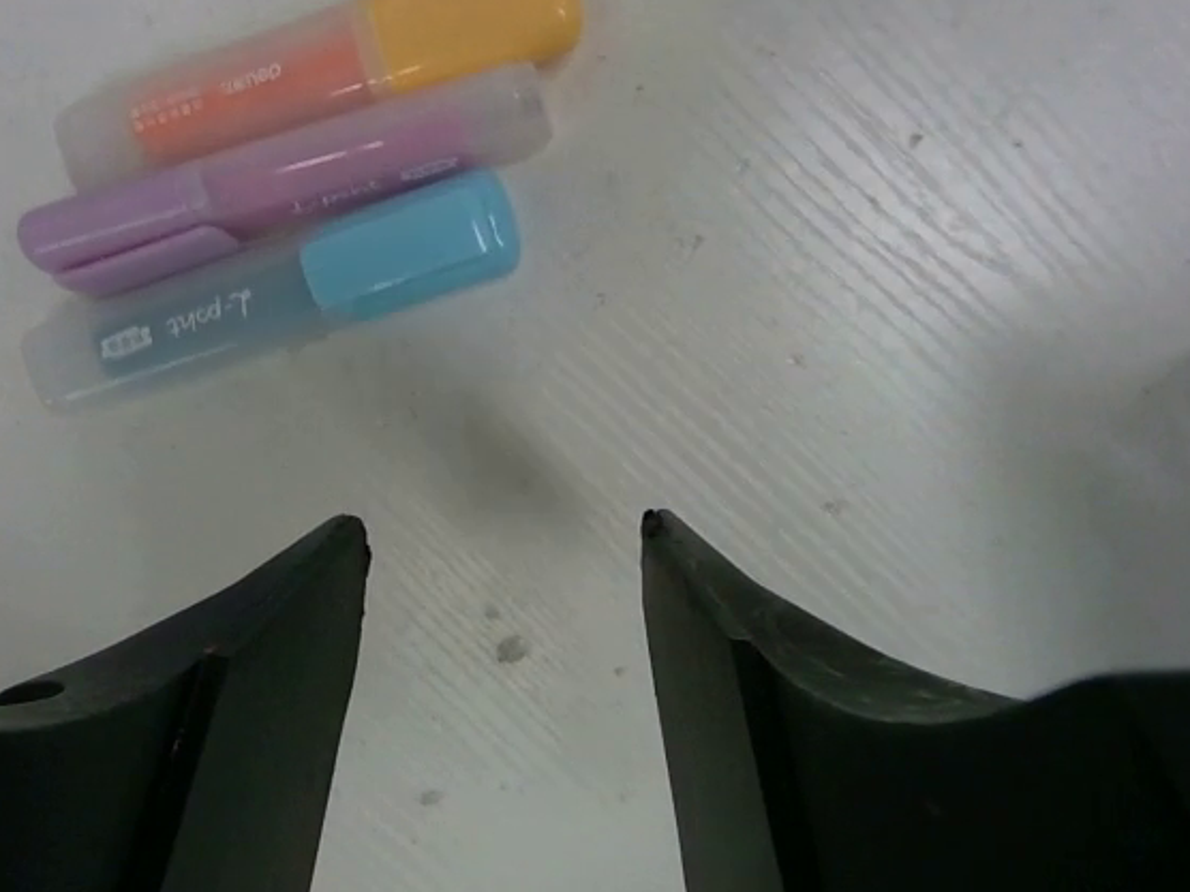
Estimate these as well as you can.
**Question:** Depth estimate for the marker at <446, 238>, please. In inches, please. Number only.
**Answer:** 7

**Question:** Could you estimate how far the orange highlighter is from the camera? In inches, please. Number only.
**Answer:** 7

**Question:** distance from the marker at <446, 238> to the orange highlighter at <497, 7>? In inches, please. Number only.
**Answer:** 2

